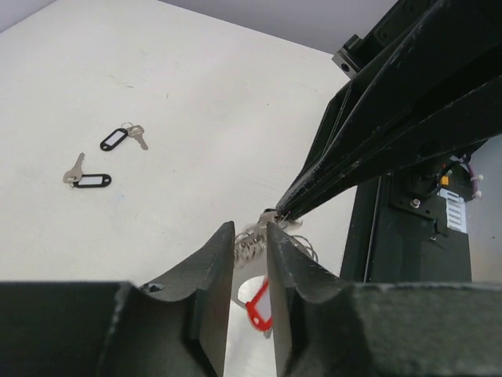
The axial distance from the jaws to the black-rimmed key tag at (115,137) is 27.3cm.
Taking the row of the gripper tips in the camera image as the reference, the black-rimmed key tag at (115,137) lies above it.
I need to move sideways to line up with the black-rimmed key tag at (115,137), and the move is 20.4cm to the left.
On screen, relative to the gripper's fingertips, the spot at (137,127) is higher.
